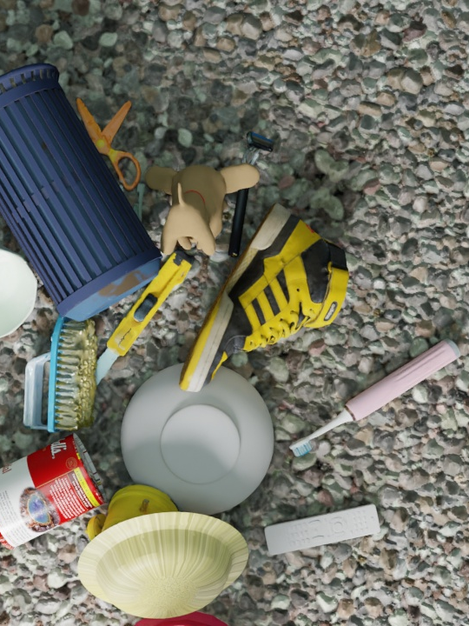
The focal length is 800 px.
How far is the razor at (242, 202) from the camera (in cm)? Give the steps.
Opposite edges: (261, 135), (238, 256)
True size across the line of sight: about 14.4 cm
Apparent size = sqrt((261 - 238)^2 + (256 - 135)^2) = 123 px
Depth = focal length * true size / apparent size = 800 * 14.4 / 123 = 93.7 cm
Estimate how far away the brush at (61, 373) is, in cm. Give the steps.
Opposite edges: (63, 317), (58, 431)
True size across the line of sight: about 13.0 cm
Apparent size = sqrt((63 - 58)^2 + (431 - 317)^2) = 114 px
Depth = focal length * true size / apparent size = 800 * 13.0 / 114 = 91.2 cm
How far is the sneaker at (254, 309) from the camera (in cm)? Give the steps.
Opposite edges: (295, 215), (189, 392)
True size across the line of sight: about 22.7 cm
Apparent size = sqrt((295 - 189)^2 + (392 - 215)^2) = 206 px
Depth = focal length * true size / apparent size = 800 * 22.7 / 206 = 88.2 cm
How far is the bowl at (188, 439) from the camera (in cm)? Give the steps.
Opposite edges: (120, 439), (274, 439)
True size across the line of sight: about 17.3 cm
Apparent size = 274 - 120 = 154 px
Depth = focal length * true size / apparent size = 800 * 17.3 / 154 = 89.9 cm
